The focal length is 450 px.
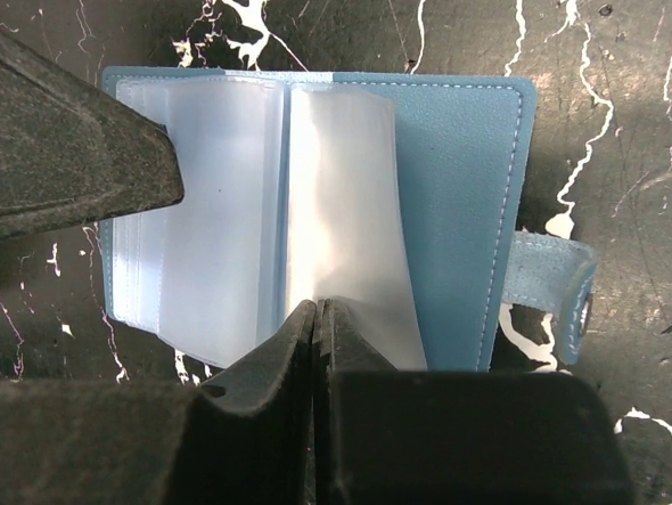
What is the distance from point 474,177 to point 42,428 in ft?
0.374

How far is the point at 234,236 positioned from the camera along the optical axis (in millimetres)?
150

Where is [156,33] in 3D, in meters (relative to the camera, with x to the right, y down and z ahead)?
(-0.066, -0.081, 0.165)

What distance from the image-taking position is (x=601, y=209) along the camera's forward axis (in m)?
0.120

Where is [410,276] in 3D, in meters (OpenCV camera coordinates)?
(0.023, 0.007, 0.137)

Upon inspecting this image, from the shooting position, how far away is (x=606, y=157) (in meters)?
0.118

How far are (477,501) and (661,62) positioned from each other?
0.125 m

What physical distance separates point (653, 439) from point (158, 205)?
0.145 meters

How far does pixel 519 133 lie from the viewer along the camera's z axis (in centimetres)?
11.7

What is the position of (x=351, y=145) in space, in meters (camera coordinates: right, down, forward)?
(0.005, -0.031, 0.132)

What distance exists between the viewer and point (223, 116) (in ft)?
0.472

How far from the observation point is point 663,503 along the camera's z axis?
0.127 metres

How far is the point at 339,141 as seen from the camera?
0.133 metres

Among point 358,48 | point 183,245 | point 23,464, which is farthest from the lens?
point 183,245

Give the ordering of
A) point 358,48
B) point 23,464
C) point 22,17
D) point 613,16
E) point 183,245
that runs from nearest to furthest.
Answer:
1. point 23,464
2. point 613,16
3. point 358,48
4. point 183,245
5. point 22,17

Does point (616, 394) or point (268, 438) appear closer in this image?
point (268, 438)

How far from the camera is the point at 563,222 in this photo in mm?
124

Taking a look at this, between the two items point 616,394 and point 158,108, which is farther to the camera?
point 158,108

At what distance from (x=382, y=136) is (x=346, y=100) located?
0.015 m

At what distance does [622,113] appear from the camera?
0.376ft

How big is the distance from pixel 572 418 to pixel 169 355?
18.8cm

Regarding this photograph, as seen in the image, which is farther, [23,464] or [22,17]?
[22,17]

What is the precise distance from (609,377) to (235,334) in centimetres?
11.8
